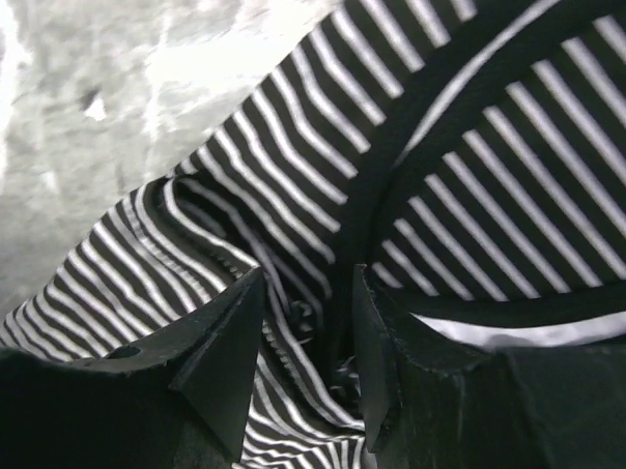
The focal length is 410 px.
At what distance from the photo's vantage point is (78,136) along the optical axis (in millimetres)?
176

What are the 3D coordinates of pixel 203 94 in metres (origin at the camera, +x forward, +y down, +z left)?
(0.155, -0.053, 0.042)

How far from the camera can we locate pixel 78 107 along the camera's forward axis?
0.171 meters

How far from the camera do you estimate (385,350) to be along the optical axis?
77 millimetres

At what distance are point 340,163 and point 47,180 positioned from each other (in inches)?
5.64

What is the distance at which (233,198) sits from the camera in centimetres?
15.8

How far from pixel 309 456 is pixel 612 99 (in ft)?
0.632

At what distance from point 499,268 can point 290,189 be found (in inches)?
3.19

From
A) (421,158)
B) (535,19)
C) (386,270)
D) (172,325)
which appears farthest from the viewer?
(386,270)

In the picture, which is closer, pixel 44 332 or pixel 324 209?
pixel 324 209

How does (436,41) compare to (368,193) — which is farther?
(368,193)

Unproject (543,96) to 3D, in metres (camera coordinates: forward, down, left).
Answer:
(0.123, -0.043, -0.071)

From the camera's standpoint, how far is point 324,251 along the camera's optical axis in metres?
0.155

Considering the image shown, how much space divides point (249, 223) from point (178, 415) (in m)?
0.099

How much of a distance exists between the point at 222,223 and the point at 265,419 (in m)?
0.081

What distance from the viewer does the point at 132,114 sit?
0.544ft

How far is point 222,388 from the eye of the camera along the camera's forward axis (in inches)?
3.63

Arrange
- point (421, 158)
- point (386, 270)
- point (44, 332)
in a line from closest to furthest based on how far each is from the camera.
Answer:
point (421, 158), point (386, 270), point (44, 332)

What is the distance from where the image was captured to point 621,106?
0.391 feet

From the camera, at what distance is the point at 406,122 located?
131 millimetres

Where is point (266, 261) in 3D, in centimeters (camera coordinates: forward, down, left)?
(15.6, 1.0, 1.8)

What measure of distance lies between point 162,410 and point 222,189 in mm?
109

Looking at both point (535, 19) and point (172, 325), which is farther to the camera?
point (535, 19)
